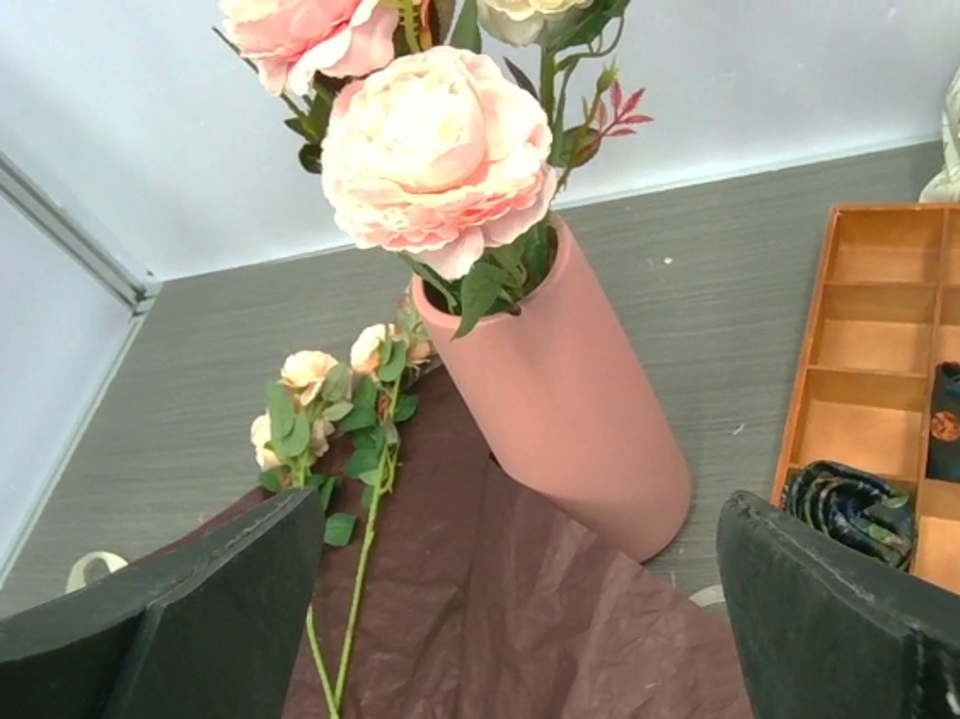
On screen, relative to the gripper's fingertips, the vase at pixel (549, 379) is higher.
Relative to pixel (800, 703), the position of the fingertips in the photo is higher.
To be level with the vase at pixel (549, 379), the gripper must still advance 0.182 m.
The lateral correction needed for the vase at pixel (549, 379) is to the right.
